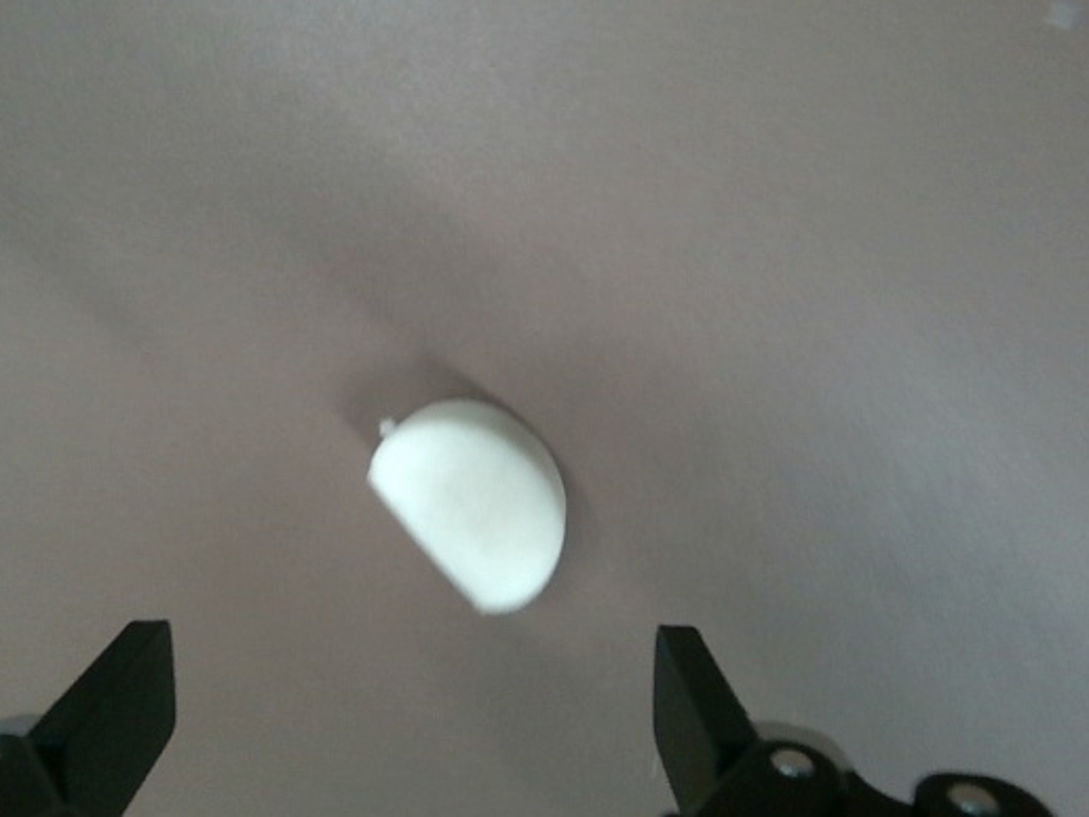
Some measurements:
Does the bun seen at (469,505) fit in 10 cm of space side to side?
yes

